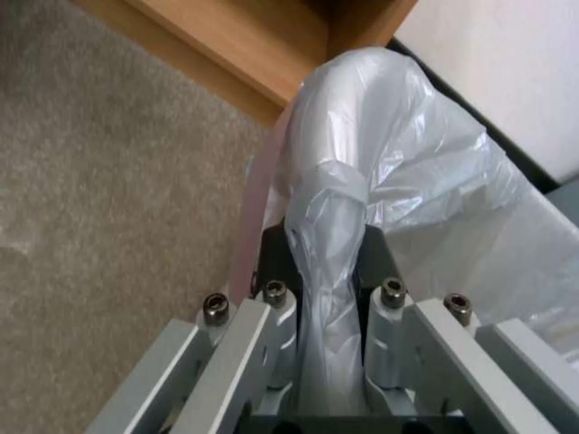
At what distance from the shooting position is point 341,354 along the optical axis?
0.316 feet

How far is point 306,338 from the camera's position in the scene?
3.93 inches

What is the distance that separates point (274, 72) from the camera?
43.0cm

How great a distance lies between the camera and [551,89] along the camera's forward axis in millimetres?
708

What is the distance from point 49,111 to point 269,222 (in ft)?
1.155

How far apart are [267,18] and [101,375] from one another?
1.377 feet

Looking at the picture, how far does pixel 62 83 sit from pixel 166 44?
0.423 ft

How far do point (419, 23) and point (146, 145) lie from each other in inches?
23.78

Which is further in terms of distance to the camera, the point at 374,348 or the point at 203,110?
the point at 203,110

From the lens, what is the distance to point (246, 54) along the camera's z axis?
415 millimetres

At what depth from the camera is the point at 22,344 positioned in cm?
27.7

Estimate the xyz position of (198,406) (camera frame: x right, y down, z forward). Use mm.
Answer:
(-20, 30, 62)

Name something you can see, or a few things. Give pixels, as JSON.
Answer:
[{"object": "garbage bag", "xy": [374, 175]}]

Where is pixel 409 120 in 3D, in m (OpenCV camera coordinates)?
(0.054, -0.033, 0.134)

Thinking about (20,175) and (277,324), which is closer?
(277,324)

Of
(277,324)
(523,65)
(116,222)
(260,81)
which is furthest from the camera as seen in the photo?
(523,65)

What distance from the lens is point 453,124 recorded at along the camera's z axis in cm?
14.0

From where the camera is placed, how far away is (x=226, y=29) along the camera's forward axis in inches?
16.21
